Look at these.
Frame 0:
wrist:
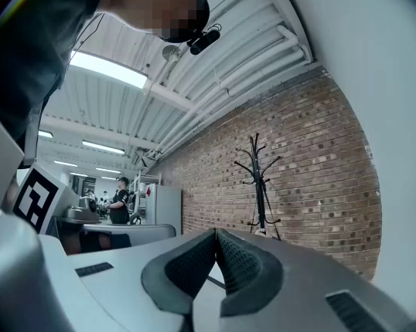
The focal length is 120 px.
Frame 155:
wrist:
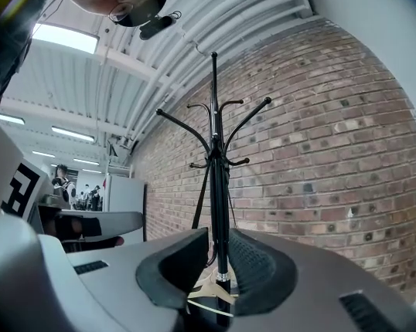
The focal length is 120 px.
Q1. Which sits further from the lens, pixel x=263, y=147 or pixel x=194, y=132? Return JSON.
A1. {"value": "pixel x=263, y=147"}

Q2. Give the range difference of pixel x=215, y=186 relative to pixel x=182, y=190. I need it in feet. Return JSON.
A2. {"value_ft": -2.2}

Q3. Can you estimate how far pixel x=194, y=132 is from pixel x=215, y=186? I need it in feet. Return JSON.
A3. {"value_ft": 0.6}

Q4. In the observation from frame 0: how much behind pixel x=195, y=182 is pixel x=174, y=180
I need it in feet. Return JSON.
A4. {"value_ft": 2.1}

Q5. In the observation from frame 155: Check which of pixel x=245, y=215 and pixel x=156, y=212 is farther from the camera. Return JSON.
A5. {"value": "pixel x=156, y=212"}

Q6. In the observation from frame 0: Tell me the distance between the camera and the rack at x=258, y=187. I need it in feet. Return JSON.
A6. {"value_ft": 2.7}

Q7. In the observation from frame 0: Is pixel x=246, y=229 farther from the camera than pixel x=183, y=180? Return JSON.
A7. {"value": false}

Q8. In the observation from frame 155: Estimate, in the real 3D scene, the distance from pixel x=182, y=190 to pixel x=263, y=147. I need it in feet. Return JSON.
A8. {"value_ft": 2.4}

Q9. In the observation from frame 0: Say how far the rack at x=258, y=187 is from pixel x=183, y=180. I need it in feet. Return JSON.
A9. {"value_ft": 5.7}

